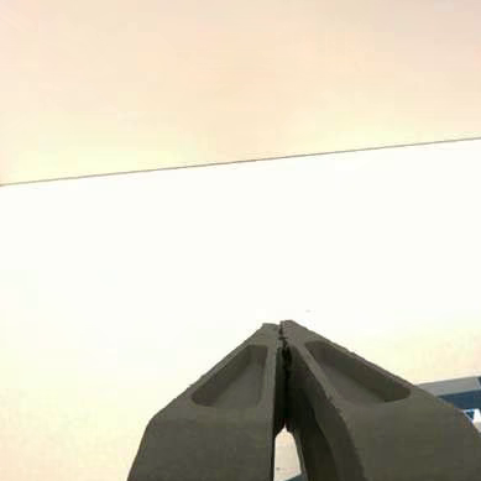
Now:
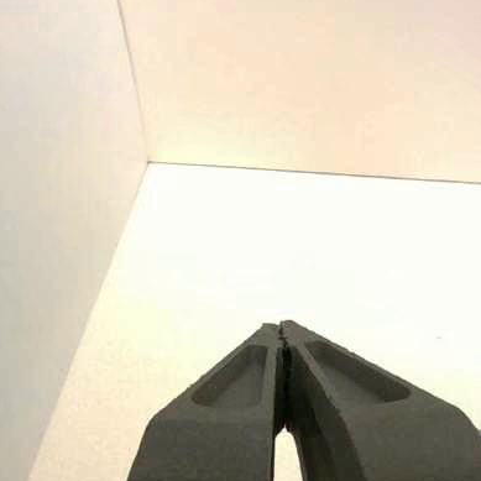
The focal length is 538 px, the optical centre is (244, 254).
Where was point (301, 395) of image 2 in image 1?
on the gripper
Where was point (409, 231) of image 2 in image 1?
[271, 211]
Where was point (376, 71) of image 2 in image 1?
[207, 58]
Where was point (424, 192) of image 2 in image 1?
[282, 170]
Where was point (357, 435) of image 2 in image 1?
on the gripper
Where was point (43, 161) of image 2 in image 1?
out of view
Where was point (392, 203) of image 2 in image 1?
[252, 186]
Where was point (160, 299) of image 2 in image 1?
[26, 326]
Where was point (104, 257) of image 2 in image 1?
out of view
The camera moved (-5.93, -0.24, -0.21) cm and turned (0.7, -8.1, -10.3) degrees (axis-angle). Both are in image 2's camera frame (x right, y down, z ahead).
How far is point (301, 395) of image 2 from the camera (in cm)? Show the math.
In image 1: it moves with the camera, so can't triangulate
Estimated depth ≈ 11.5 cm
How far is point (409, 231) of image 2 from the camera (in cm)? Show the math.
In image 1: (271, 211)
Lens distortion: small
Corrected for the turn = (271, 211) rotated by (-0.7, 8.1, 10.3) degrees = (355, 229)
Parallax in x = 355 - 409 = -54 px
Pixels from centre = 355 - 244 = 111 px
Depth = (focal length · move right - pixels from centre · move ahead) / parallax = (538 · (-5.93) - 111 · (-0.21)) / (-54) = (-3190.34 - (-23.31)) / (-54) = -3167.03 / (-54) = 58.6 cm
